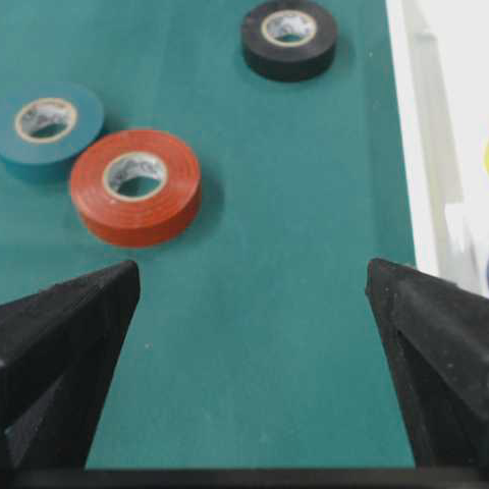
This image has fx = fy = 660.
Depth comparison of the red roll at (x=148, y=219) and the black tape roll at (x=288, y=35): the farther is the black tape roll.
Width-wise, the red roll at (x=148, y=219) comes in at seven centimetres.
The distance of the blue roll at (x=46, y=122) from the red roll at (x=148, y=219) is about twelve centimetres.
